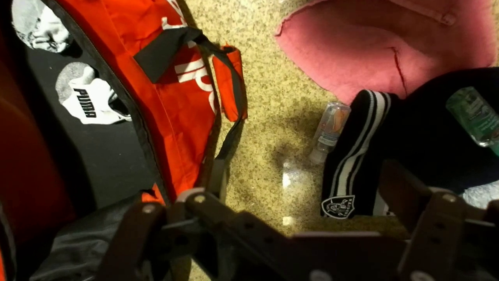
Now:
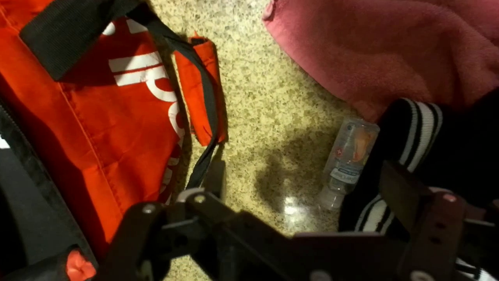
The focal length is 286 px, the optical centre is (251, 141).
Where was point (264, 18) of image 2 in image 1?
[275, 35]
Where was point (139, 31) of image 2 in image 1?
[193, 46]
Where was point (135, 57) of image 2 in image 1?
[190, 63]
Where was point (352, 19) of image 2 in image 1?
[334, 36]
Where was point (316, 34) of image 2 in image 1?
[310, 46]
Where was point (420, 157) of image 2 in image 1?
[376, 128]
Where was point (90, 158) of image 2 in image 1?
[169, 129]
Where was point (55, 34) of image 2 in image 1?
[155, 56]
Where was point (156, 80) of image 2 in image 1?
[201, 77]
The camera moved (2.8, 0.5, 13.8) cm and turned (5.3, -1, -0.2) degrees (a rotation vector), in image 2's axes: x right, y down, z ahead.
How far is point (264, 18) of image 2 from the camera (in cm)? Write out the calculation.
In image 1: (275, 35)
Lens distortion: small
Corrected for the turn = (275, 35) rotated by (-5.3, 1, 0.2) degrees = (280, 64)
Parallax in y = 64 - 18 = 46 px
Pixels from centre = 64 - 141 = -77 px
Depth = (focal length * move down - pixels from centre * move ahead) / parallax = (286 * 0.5 - (-77) * 13.8) / 46 = (143 - (-1062.6)) / 46 = 1205.6 / 46 = 26.2 cm
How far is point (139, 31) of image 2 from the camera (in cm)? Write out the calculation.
In image 1: (193, 46)
Lens distortion: small
Corrected for the turn = (193, 46) rotated by (-5.3, 1, 0.2) degrees = (200, 75)
Parallax in x = 200 - 139 = 61 px
Pixels from centre = 200 - 251 = -51 px
Depth = (focal length * move right - pixels from centre * move ahead) / parallax = (286 * 2.8 - (-51) * 13.8) / 61 = (800.8 - (-703.8)) / 61 = 1504.6 / 61 = 24.7 cm
